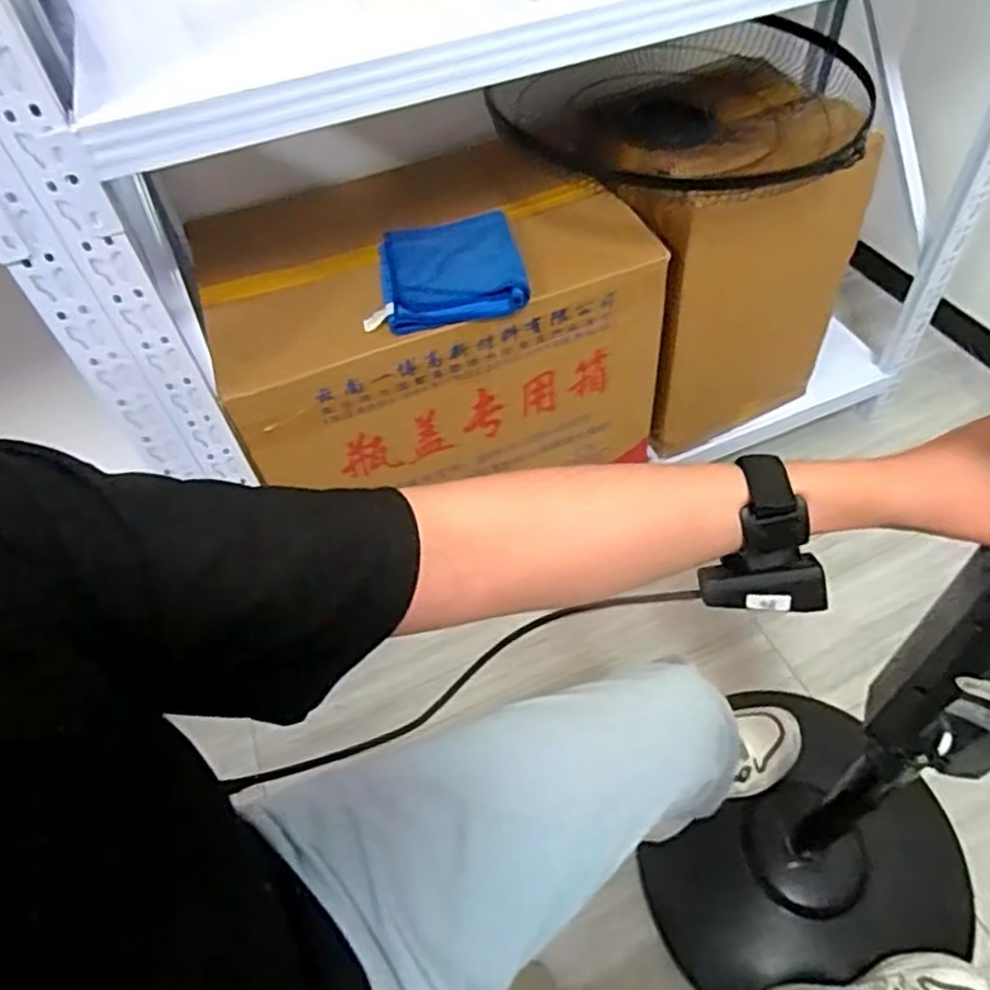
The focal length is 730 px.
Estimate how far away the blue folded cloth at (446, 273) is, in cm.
92.8
